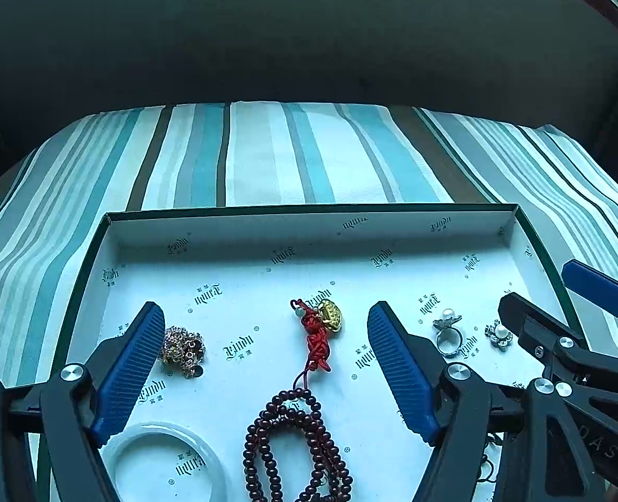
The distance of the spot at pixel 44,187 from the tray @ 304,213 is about 305 mm.
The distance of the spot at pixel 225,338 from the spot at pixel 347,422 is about 88 mm.
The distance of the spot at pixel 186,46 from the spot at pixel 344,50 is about 313 mm.
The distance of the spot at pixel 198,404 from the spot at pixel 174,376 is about 23 mm.
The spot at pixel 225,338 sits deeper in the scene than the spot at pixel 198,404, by 27 mm.
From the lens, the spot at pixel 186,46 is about 491 mm away.
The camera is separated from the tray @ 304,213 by 215 mm.
